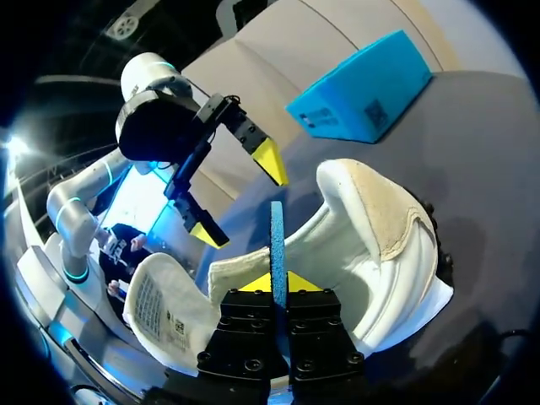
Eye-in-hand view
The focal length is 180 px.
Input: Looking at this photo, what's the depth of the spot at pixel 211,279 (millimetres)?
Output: ~111 mm.
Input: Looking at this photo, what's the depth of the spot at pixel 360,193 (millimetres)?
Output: ~63 mm.
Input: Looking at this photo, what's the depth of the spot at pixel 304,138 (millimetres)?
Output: ~663 mm.
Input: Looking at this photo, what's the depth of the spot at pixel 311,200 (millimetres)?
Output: ~317 mm.
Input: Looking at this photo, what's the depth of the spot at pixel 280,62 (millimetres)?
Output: ~1324 mm.
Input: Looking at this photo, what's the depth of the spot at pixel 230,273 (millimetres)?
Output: ~113 mm.
